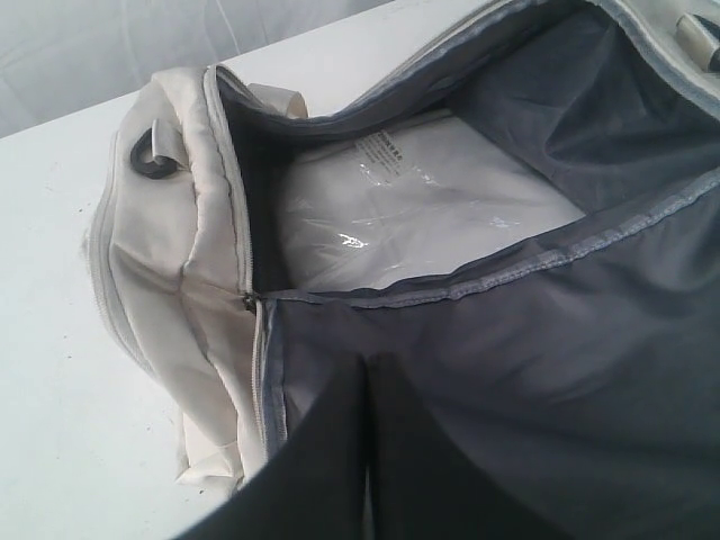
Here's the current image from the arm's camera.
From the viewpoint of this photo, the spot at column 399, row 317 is 14 inches away.
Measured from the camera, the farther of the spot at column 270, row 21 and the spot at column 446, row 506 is the spot at column 270, row 21.
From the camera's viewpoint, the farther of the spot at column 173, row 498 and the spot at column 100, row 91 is the spot at column 100, row 91.
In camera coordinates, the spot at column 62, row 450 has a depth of 17 inches.
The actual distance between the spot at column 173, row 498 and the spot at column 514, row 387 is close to 10 inches.
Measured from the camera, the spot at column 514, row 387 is 13 inches away.
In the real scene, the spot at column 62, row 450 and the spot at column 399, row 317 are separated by 11 inches, point to point.
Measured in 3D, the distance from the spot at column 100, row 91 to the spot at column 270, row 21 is 11 inches.
